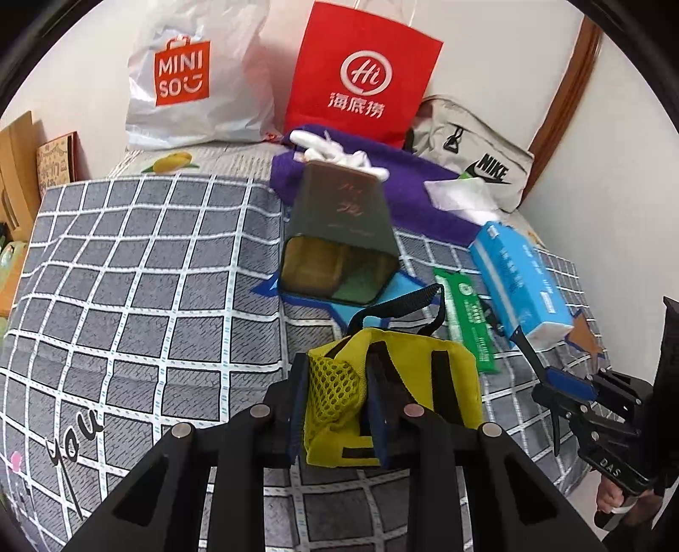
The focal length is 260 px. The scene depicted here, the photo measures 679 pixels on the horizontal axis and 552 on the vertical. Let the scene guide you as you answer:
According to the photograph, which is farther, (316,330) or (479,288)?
(479,288)

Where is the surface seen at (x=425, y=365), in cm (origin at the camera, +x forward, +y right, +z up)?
(14.1, 5.3, -4.1)

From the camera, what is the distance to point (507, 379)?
204 millimetres

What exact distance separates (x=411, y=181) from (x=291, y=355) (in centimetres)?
36.2

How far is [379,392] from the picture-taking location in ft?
0.29

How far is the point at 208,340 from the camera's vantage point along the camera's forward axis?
157mm

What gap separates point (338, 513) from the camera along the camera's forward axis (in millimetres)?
111

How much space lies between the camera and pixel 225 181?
0.25m

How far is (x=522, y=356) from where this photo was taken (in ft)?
0.75

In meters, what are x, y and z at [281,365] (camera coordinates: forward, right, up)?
(0.160, -0.034, -0.045)

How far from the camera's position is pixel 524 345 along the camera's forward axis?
0.550 ft

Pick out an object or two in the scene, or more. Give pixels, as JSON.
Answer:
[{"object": "yellow pouch", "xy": [408, 374]}]

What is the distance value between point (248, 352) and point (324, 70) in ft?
1.40

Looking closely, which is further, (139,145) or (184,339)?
(139,145)

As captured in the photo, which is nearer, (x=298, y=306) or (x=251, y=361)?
(x=251, y=361)

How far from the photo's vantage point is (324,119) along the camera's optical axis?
15.01 inches

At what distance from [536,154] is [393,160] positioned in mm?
567

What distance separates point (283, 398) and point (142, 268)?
17.7 cm
